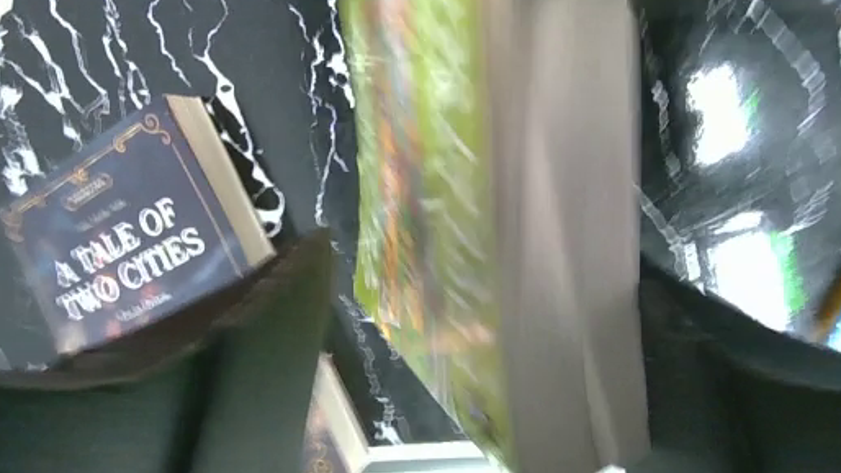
From the camera's view, to sweep the brown book seen at x=332, y=441 away from the gripper, do you sweep to the right?
1: no 2: yes
1: no
If the blue book seen at x=144, y=225 were pulled directly toward the brown book seen at x=332, y=441, would it move to the left or right in the image?
1: right 2: left
1: right
To approach the blue book seen at x=144, y=225 from its side facing away from the gripper, should you come in from the left or right, in the camera's view?
1: left 2: right
1: left
